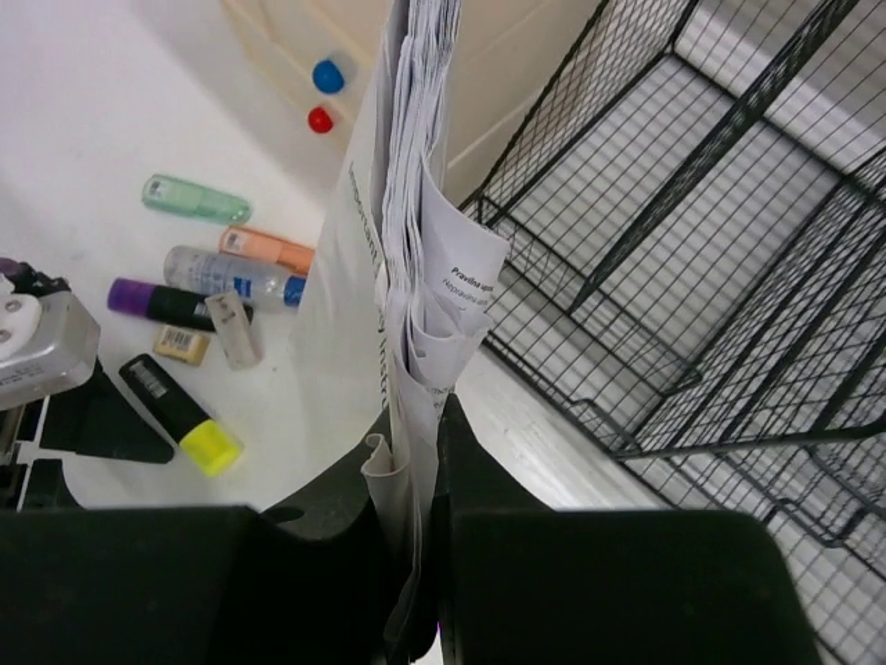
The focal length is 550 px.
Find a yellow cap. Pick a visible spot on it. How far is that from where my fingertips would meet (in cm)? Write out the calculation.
Where the fingertips would meet: pixel (426, 407), depth ~ 14.9 cm
Yellow cap: pixel (208, 444), depth ~ 37.3 cm
Ahead = object depth - fingertip depth = 37.3 - 14.9 = 22.4 cm
Right of the fingertips ~ -15.7 cm
Down from the fingertips ~ 5.4 cm
Distance = sqrt(ahead**2 + right**2 + down**2) = sqrt(22.4**2 + (-15.7)**2 + 5.4**2) = 27.9 cm
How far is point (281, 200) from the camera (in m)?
0.43
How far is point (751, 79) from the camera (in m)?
0.45
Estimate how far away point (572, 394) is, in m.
0.39
